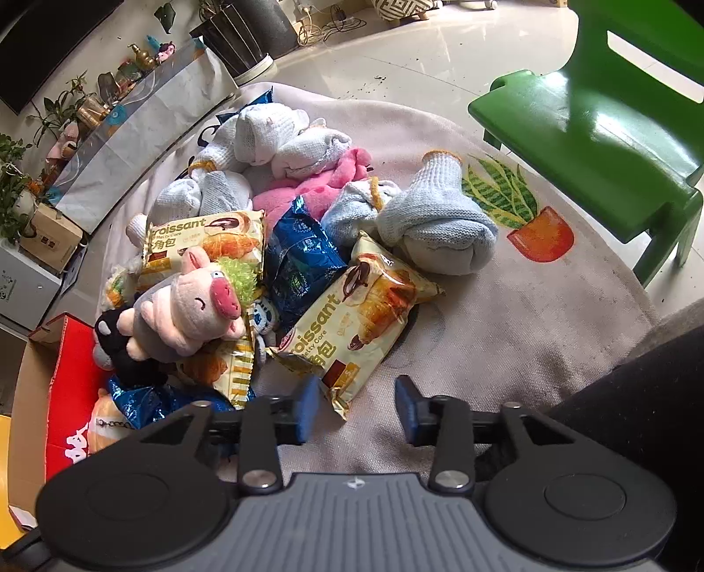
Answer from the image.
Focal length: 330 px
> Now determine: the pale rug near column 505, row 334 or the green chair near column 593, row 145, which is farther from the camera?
The green chair.
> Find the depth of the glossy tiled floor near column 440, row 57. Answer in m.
~0.853 m.
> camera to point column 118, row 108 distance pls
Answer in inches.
~42.1 in.
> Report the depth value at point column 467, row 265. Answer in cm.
~21.7 cm.
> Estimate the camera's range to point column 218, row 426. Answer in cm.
~8.2 cm.
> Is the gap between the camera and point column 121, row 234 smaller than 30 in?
Yep.
